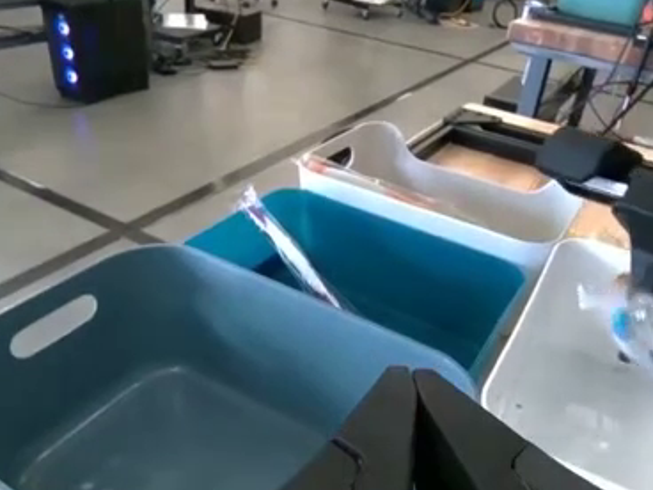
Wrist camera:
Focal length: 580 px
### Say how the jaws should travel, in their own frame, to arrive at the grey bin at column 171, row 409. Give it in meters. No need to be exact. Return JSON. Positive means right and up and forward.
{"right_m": -0.12, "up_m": -0.11, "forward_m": 0.19}

